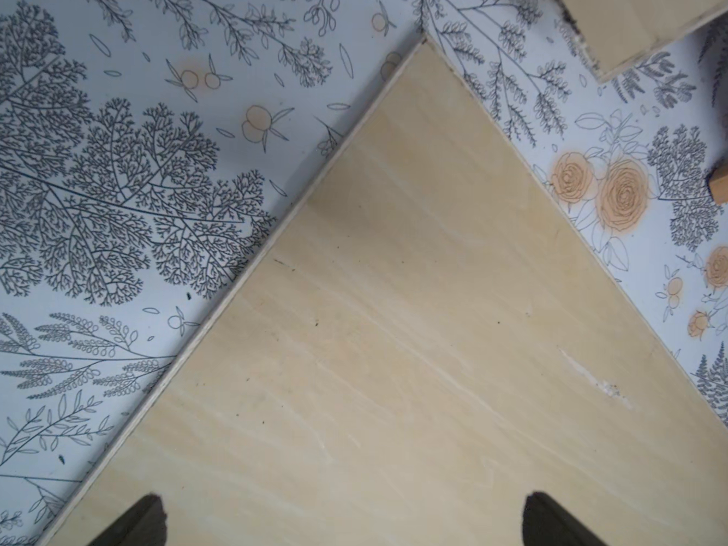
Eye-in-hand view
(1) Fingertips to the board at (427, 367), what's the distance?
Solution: About 11.9 cm from the board at (427, 367).
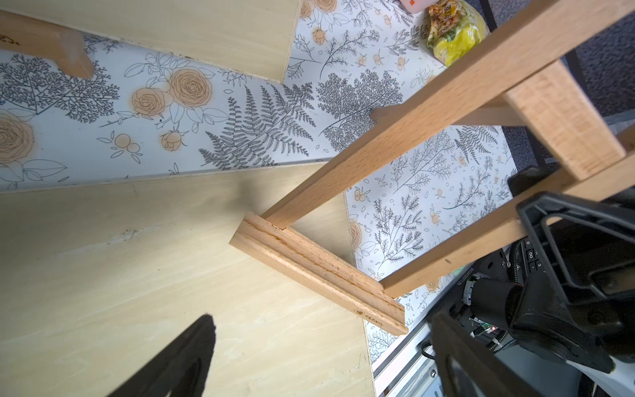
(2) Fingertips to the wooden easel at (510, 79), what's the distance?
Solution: About 12.6 cm from the wooden easel at (510, 79).
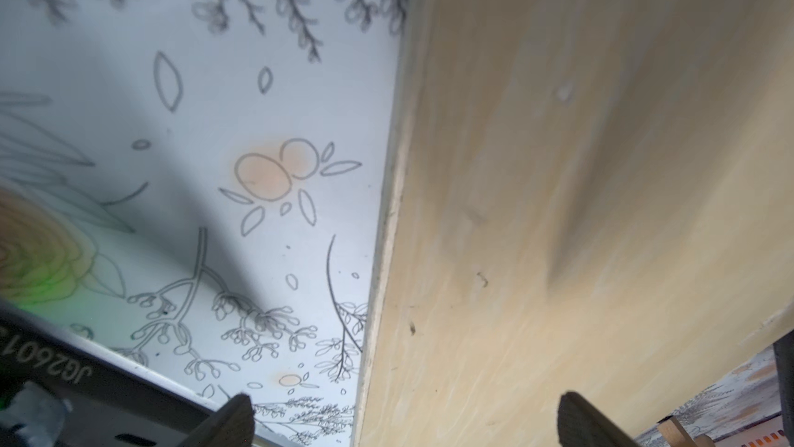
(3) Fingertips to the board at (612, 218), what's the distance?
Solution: About 8.9 cm from the board at (612, 218).
